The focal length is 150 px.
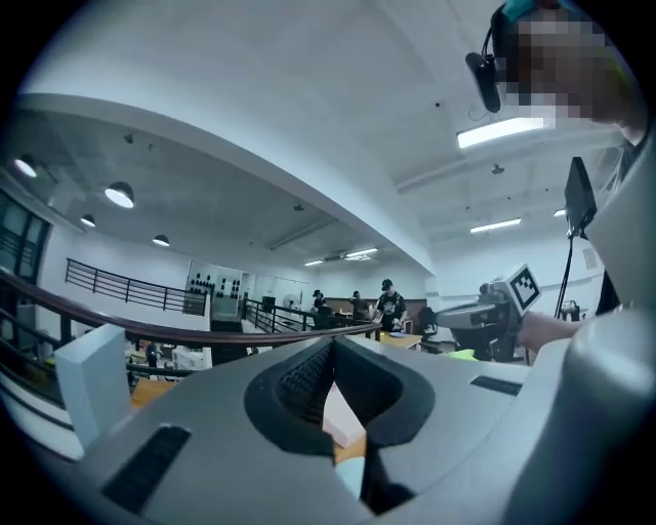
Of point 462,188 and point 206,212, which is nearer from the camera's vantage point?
point 462,188

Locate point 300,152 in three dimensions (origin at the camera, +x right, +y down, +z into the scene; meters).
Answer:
(-0.252, -0.962, 1.193)

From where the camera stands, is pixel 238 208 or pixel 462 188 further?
pixel 238 208

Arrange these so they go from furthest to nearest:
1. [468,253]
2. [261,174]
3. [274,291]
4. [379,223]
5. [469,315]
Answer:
[274,291], [468,253], [379,223], [261,174], [469,315]

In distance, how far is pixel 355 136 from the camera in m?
1.961

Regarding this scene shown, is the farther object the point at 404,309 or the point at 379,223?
the point at 404,309

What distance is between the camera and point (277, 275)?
6221 mm

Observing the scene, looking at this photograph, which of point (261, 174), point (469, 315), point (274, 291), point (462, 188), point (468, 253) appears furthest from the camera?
point (274, 291)

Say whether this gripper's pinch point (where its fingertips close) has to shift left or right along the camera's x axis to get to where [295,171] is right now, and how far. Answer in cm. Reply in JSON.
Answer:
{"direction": "left", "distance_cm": 27.4}

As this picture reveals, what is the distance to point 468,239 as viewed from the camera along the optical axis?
3610 millimetres

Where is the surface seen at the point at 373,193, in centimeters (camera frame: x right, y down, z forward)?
(63.6, -97.5, 208.0)

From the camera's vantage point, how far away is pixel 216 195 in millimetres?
3135

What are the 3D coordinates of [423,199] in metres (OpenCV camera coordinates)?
(2.069, -1.349, 2.958)

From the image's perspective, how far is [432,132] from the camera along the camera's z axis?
1.648 m

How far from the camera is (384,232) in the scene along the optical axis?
2059mm

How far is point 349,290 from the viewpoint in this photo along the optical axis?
6.161 meters

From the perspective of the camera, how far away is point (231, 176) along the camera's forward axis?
262.3cm

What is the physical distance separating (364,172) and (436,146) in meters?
1.335

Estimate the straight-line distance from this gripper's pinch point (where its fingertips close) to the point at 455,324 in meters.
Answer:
0.209

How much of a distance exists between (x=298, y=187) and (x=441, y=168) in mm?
2511

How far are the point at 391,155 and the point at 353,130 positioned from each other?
0.772 metres

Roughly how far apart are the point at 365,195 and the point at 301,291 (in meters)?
5.443

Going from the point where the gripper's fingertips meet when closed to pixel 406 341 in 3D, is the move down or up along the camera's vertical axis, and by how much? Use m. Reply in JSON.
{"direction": "down", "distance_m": 1.029}

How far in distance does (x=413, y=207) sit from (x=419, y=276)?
2.470 m

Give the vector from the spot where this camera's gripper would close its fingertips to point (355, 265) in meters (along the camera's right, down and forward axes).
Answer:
(1.046, 0.120, 6.152)

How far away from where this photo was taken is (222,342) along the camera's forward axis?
67.5 cm

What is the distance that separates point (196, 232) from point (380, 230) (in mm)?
5836
